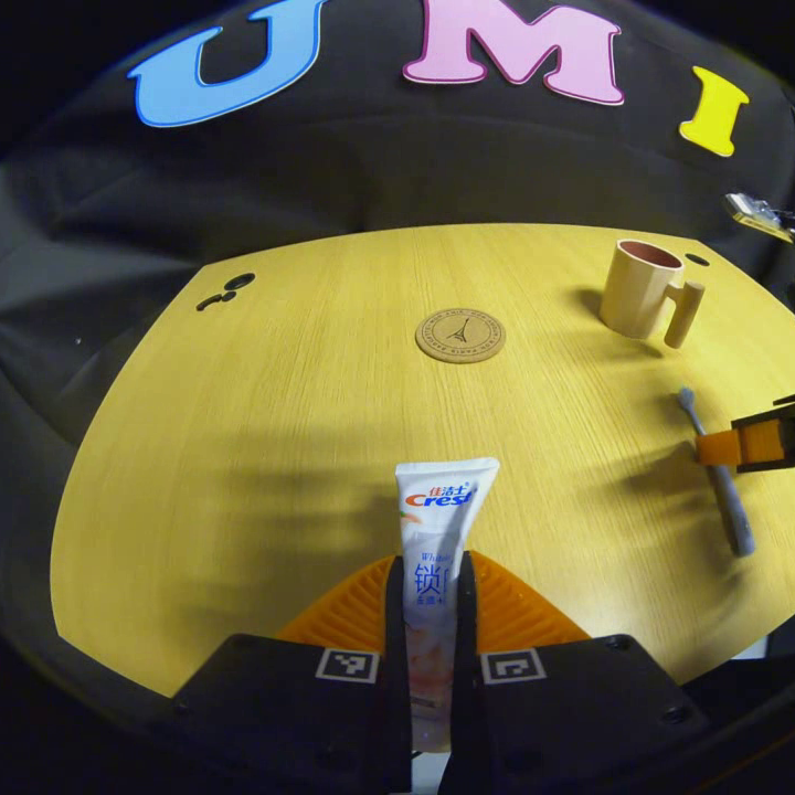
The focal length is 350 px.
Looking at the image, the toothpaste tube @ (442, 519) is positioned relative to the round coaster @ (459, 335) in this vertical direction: down.
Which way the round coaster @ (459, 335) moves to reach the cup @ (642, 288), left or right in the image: right.
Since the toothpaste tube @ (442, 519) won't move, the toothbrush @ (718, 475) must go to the left in the image to meet it.
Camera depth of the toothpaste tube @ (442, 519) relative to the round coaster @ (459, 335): closer.
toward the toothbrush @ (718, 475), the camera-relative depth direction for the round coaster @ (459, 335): closer
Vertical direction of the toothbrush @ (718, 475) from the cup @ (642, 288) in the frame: down
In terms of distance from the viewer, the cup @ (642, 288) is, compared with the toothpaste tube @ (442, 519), farther.
